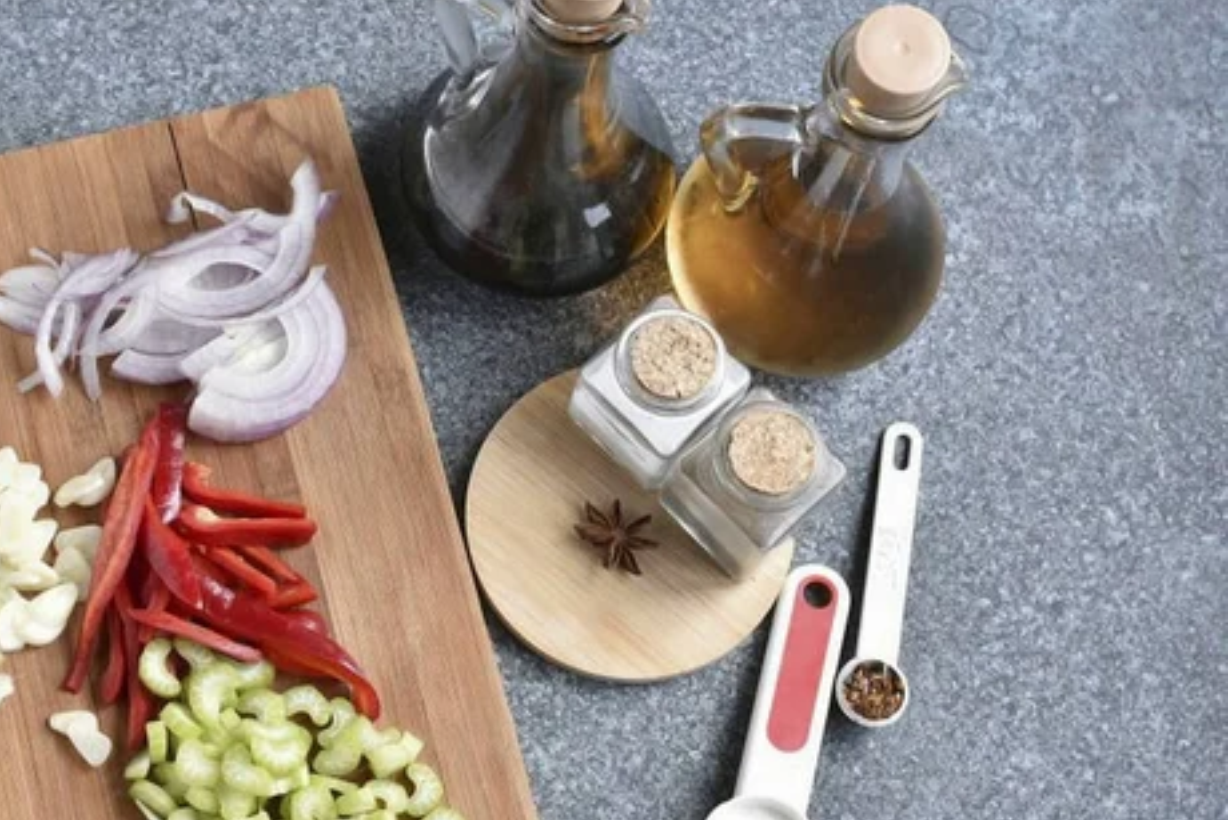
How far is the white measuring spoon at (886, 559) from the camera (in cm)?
101.3
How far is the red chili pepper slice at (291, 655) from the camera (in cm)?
96.9
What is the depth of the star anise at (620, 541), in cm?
99.7
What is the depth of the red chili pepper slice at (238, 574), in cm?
97.4
